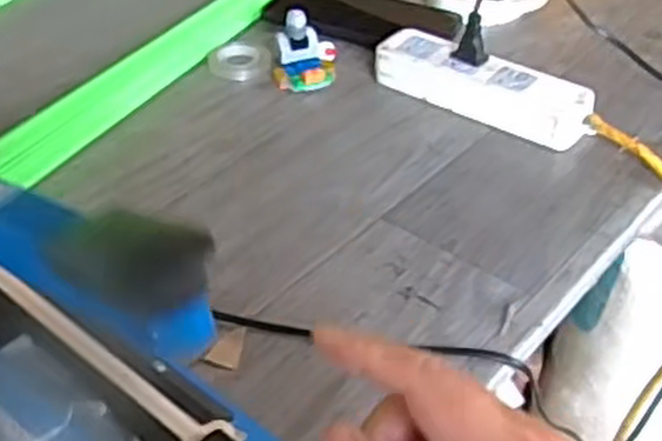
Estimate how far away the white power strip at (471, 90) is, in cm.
67.9
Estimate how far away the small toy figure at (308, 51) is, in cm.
70.1
